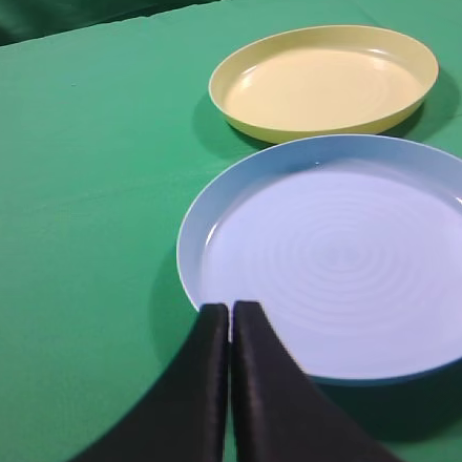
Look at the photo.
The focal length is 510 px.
Prompt: How far does the TCP still need to travel forward to reach the level of the yellow plate at pixel (324, 81)?
Response: 39.9 cm

Prompt: Relative to my gripper, is the yellow plate at pixel (324, 81) on the left or the right?
Response: Right

